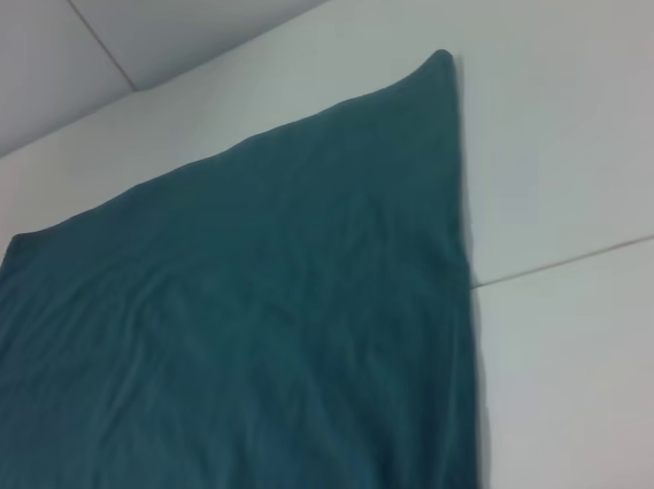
<question>Say the depth of the surface at (495, 281). Answer in a sentence.</question>
<answer>It's about 39.5 cm away.</answer>
<question>Estimate how far from the lens the surface at (136, 47) is. Answer in a sentence.</question>
<answer>It's about 97.5 cm away.</answer>
<question>Which object has the greater depth, the surface at (301, 224) or the surface at (113, 145)? Tell me briefly.</question>
<answer>Farther: the surface at (113, 145)</answer>
<question>Which has the larger depth value, the surface at (555, 116) or the surface at (252, 433)? Answer in a sentence.</question>
<answer>The surface at (555, 116) is the farther one.</answer>
<question>If I drew a straight line from the surface at (298, 359) to the surface at (113, 145), how long would it be? Tell me briefly.</question>
<answer>Just about 58.3 cm.</answer>
<question>Let me check the distance from the surface at (301, 224) to the surface at (495, 281). Answer in a sentence.</question>
<answer>I get 18.7 cm.</answer>
